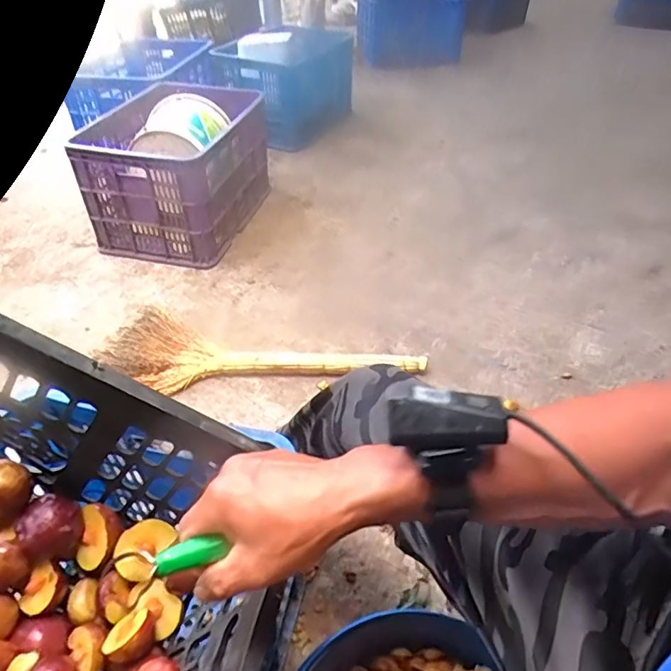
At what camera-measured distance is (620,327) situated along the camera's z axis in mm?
1287

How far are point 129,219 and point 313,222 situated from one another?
0.557 metres

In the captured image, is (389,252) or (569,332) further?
(389,252)

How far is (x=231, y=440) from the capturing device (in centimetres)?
46.8

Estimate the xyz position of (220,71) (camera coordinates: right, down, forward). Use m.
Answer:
(-0.384, -0.886, 1.764)

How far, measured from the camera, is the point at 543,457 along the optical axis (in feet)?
1.033

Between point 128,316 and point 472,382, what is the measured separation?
0.792 m

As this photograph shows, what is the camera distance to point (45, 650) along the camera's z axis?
496mm

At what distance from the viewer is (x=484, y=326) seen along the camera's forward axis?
1.219 meters

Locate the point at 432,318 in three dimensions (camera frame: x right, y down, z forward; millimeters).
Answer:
(236, -41, 1280)

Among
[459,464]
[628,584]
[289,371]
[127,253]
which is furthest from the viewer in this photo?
[127,253]

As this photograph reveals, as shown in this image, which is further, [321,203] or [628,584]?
[321,203]

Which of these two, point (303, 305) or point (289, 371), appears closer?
point (289, 371)

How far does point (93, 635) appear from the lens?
0.506 m

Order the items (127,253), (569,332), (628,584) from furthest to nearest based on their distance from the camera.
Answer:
1. (127,253)
2. (569,332)
3. (628,584)

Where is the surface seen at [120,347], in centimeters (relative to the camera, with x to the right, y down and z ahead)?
(-44.6, 2.6, 109.0)

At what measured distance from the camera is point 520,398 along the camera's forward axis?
108.0cm

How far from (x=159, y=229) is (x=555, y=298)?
1040 mm

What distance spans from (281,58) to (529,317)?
49.09 inches

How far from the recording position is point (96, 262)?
1.408 m

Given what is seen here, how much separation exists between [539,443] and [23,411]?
0.436 metres

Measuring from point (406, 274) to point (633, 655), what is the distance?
1.135m

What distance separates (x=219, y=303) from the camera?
4.298 ft
